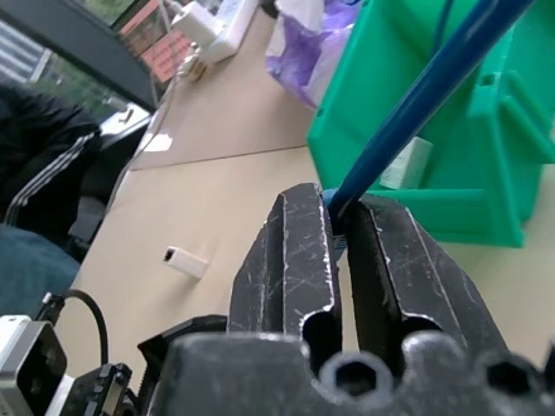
Ranking the spot at pixel [444, 310] and the coupler at [184, 260] by distance from the camera, which comes out farther?
The coupler at [184, 260].
What's the depth to the spot at pixel [20, 115]?
Roughly 156.0cm.
Compute the depth of the spot at pixel [261, 110] in camera coordinates.
Roughly 51.7cm.
Give an estimate of the distance between the coupler at [184, 260] and the spot at pixel [399, 119].
Roughly 39.1cm.
Which one is less deep in the scene, the spot at pixel [399, 119] or the spot at pixel [514, 96]?
The spot at pixel [399, 119].
What's the distance from my viewpoint to the spot at pixel [333, 260]?
Roughly 7.2cm.
The spot at pixel [408, 310] is less than 10cm from camera, true?
Yep.
